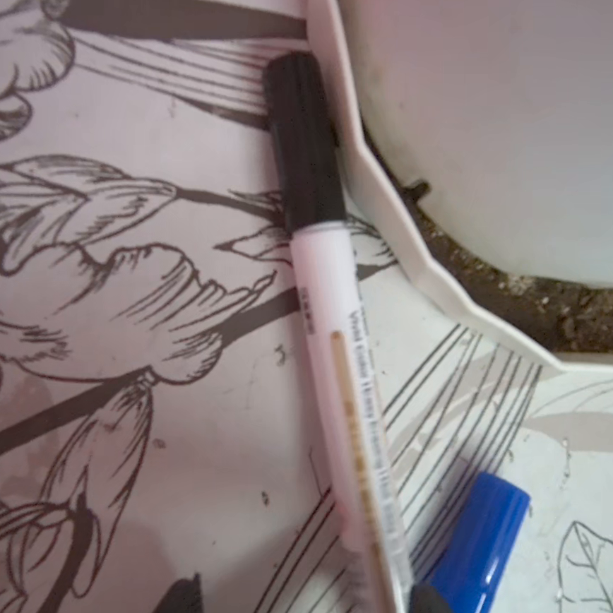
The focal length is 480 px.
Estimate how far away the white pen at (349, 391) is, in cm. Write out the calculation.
Actual span ≈ 1.3 cm
Opposite edges: (316, 397), (375, 387)
Span in the image = sqrt((375 - 316)^2 + (397 - 387)^2) = 60 px
Depth = focal length * actual span / span in the image = 480 * 1.3 / 60 = 10.4 cm
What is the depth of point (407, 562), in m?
0.108
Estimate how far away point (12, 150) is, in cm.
9.6
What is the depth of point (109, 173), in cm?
10.1
